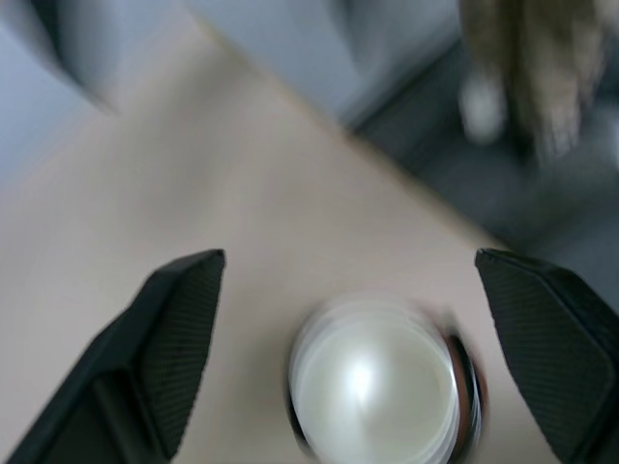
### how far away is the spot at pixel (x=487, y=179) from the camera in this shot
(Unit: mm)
914 millimeters.

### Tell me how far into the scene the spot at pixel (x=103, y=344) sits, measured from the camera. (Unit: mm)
61 millimeters.

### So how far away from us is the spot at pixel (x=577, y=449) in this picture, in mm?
65 millimeters.

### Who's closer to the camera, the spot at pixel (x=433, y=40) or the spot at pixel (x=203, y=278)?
The spot at pixel (x=203, y=278).

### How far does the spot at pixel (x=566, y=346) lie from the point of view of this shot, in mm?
67 millimeters.

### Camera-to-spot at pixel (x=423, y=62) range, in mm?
935 millimeters.

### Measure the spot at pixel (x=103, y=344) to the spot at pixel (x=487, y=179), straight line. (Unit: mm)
981 millimeters.

